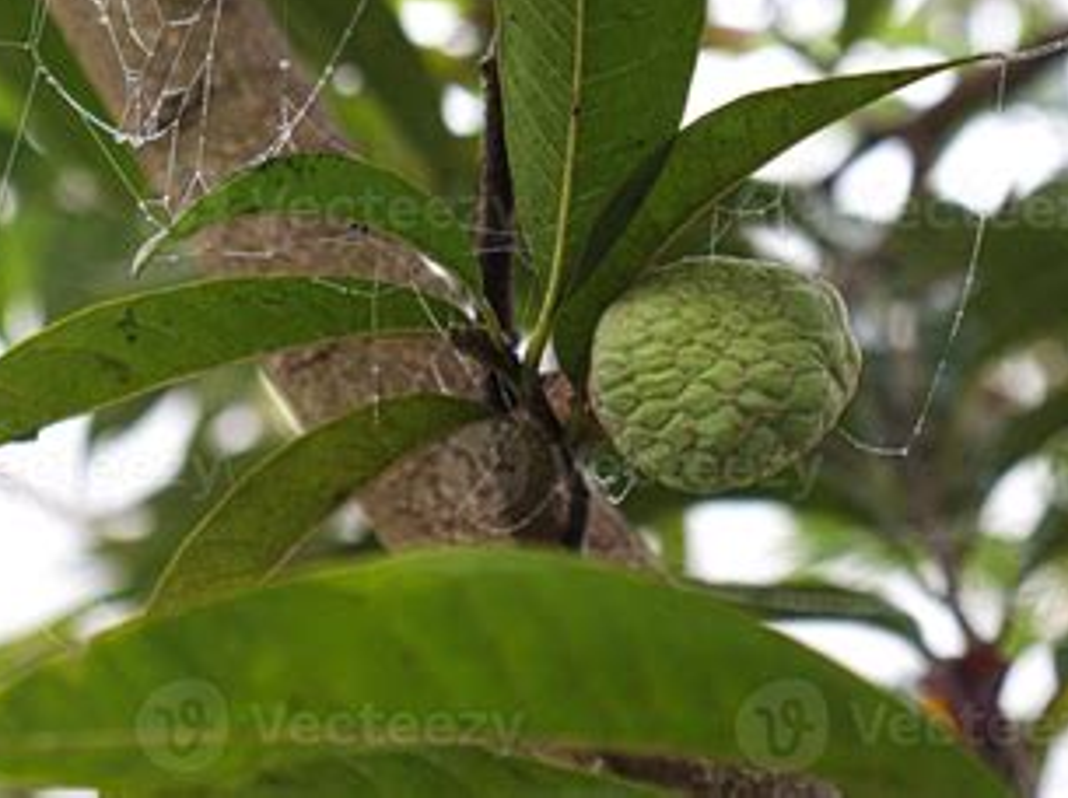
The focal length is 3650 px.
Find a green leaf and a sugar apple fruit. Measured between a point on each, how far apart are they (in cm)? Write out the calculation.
Green leaf: at (131, 362), depth ≈ 67.9 cm
Sugar apple fruit: at (723, 372), depth ≈ 67.0 cm
Gap across the image ≈ 11.0 cm
Depth gap = 67.9 - 67.0 = 0.9 cm
Straight-line distance = sqrt(gap across the image^2 + depth gap^2) = sqrt(11.0^2 + 0.9^2) = 11.0 cm
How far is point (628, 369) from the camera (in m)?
0.665
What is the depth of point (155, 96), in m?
0.790
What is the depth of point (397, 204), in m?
0.676
